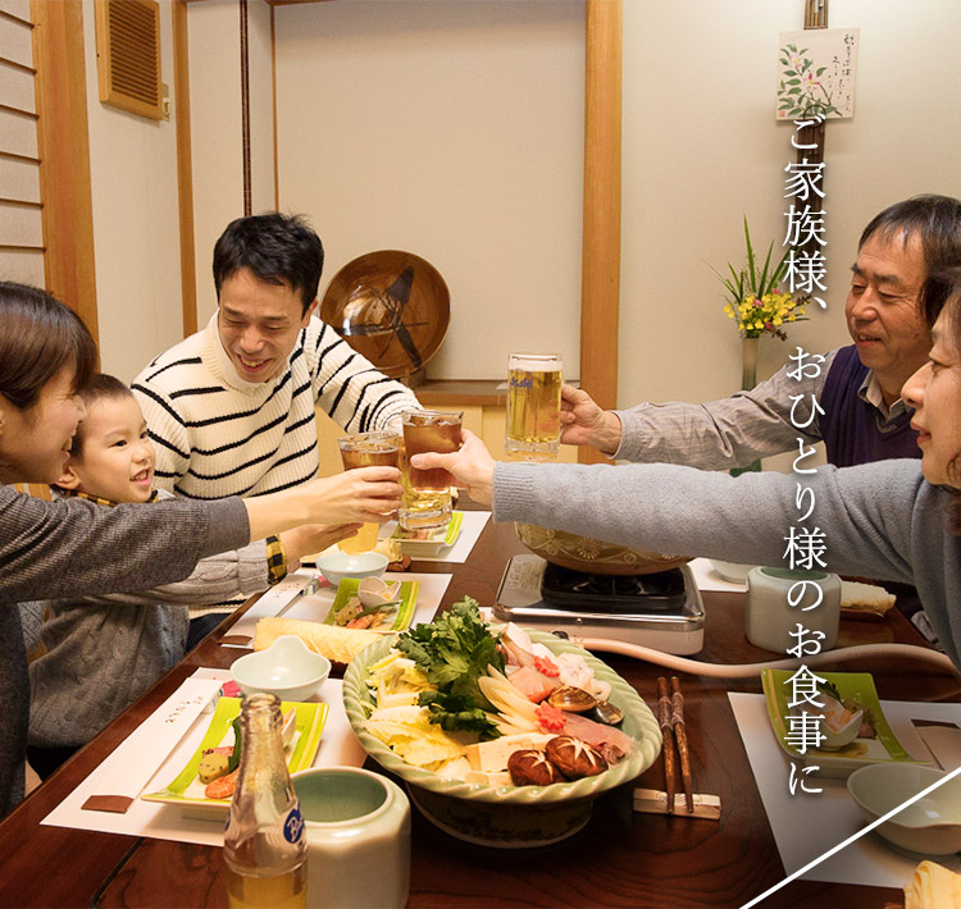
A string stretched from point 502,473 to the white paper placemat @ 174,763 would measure fifty centimetres.
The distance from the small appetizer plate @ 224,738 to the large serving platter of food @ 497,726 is twenty-eight centimetres.
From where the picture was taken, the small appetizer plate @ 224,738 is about one hundred thirty-two centimetres away.
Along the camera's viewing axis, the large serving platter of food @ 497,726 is one hundred twenty-four centimetres out.
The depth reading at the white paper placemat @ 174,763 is one hundred thirty centimetres.
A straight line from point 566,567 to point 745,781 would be forty-five centimetres long.
